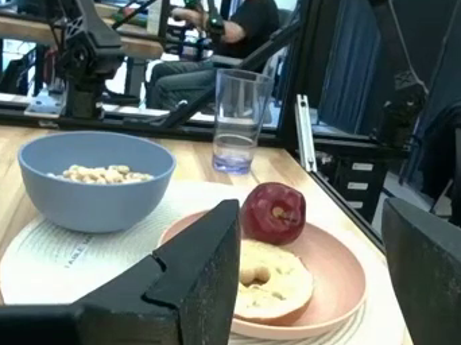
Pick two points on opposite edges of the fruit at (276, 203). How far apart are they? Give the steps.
True size ~ 5.8 cm
Edges: (267, 241), (281, 183)
Size in the image = sqrt((281 - 267)**2 + (241 - 183)**2) = 60 px
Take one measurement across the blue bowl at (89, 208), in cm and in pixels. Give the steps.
True size ~ 12.6 cm
Edges: (24, 182), (167, 182)
Size in the image = 167 - 24 = 143 px
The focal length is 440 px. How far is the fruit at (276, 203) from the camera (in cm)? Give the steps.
Depth = focal length * true size / size in the image = 440 * 5.8 / 60 = 42.5 cm
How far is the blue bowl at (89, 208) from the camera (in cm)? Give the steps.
Depth = focal length * true size / size in the image = 440 * 12.6 / 143 = 38.8 cm
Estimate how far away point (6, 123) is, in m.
0.674
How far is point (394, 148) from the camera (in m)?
0.929
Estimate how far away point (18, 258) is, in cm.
37.3
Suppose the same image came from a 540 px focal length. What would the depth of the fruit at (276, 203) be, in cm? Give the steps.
Depth = focal length * true size / size in the image = 540 * 5.8 / 60 = 52.2 cm
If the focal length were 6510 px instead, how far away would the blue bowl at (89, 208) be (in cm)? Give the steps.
Depth = focal length * true size / size in the image = 6510 * 12.6 / 143 = 573.6 cm
